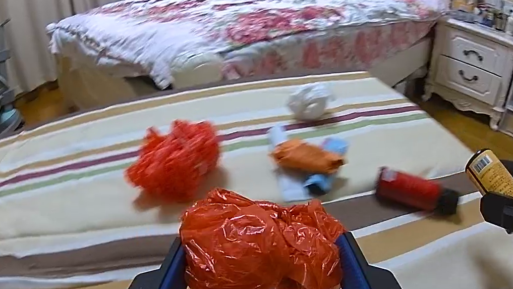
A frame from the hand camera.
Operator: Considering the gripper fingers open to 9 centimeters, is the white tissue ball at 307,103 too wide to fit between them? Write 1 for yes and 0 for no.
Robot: 0
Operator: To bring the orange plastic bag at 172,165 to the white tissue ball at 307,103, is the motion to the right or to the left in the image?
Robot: right
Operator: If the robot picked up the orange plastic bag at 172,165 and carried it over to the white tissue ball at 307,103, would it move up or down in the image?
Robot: up
